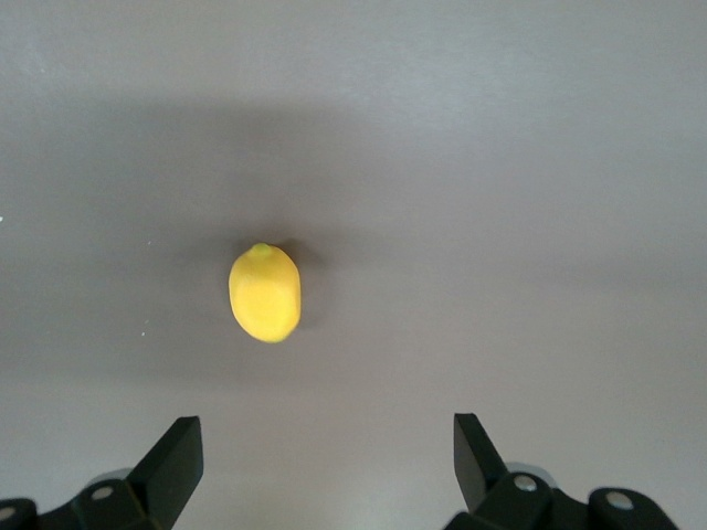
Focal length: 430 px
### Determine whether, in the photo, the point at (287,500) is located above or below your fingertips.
Below.

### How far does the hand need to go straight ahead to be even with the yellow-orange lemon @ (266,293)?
7.7 inches.

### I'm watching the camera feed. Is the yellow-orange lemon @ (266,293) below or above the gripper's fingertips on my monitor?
Above.

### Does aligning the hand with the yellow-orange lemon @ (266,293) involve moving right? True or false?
False.

